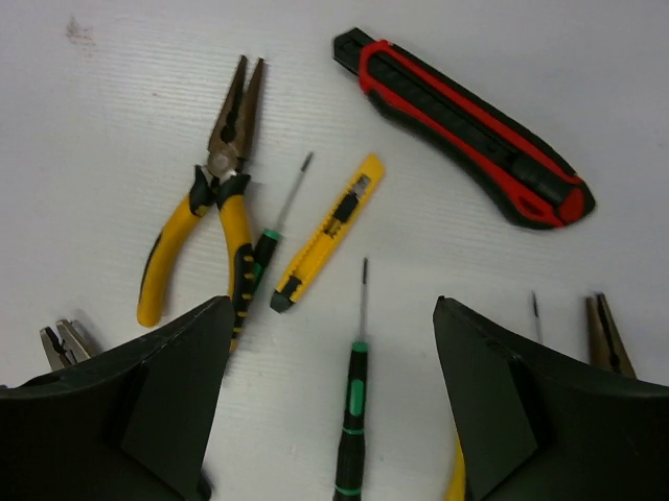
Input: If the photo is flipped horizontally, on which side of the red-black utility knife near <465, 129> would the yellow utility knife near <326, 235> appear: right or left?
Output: right
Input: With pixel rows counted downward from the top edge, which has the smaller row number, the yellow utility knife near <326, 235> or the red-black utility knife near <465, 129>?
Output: the red-black utility knife
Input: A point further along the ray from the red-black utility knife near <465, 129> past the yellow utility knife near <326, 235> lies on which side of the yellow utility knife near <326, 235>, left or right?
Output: left
